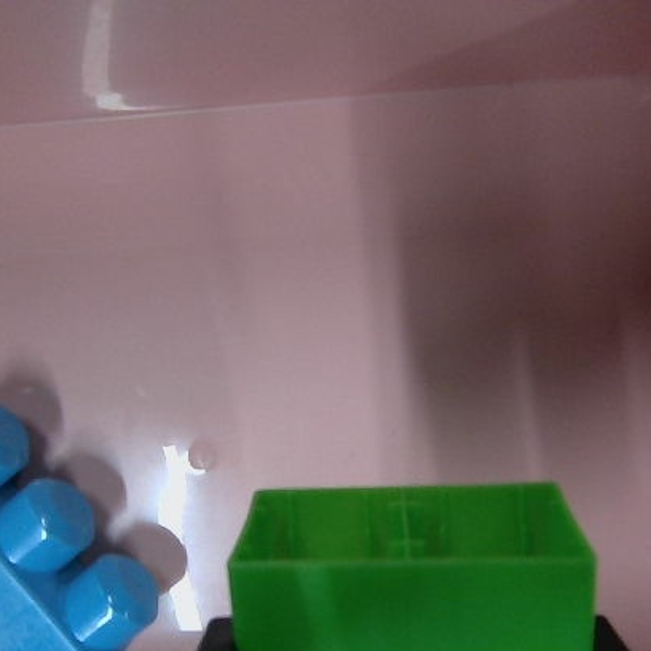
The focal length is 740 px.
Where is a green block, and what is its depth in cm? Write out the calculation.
Position in the image: (406, 613)
Opposite edges: (235, 624), (592, 624)
Span in the image = 592 - 235 = 357 px
Physical span ≈ 6.3 cm
Depth = focal length × physical span / span in the image = 740 × 6.3 / 357 = 13.1 cm
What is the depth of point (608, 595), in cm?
24.7
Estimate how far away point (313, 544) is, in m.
0.156
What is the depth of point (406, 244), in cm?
23.8
